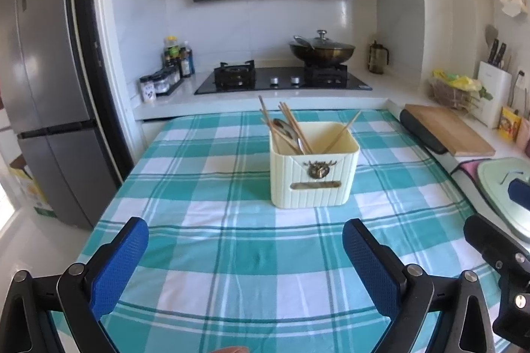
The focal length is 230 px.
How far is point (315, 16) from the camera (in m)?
1.12
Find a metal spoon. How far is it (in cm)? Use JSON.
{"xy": [284, 128], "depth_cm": 46.8}
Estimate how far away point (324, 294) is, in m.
0.28
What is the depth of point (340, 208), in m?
0.42
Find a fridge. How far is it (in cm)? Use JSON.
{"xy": [54, 90], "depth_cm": 76.9}
